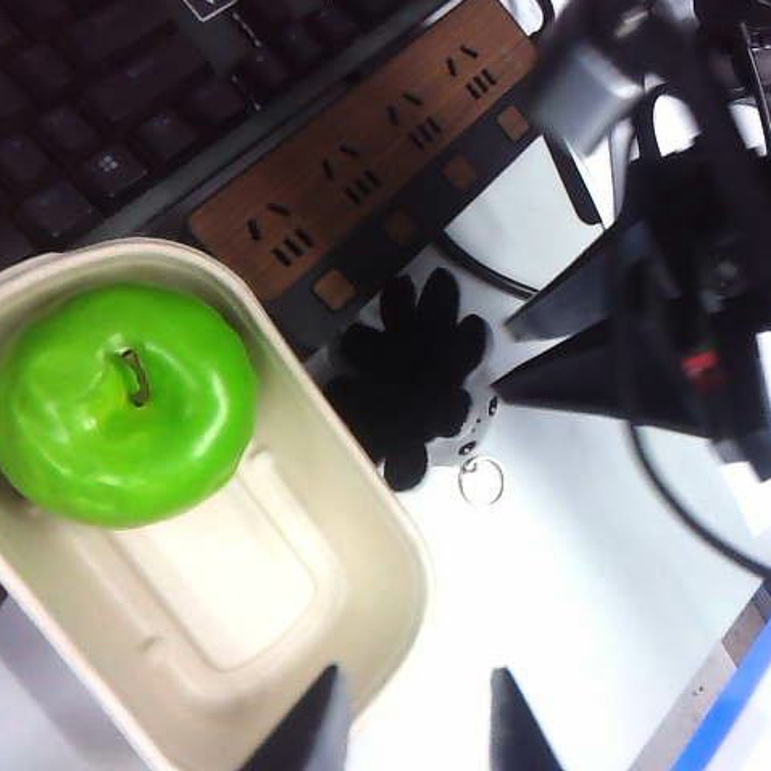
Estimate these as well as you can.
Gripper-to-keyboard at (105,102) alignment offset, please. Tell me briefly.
Roughly 5.0 inches to the left and 1.6 inches up.
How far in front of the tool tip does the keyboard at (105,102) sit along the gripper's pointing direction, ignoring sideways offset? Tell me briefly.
8.1 inches forward.
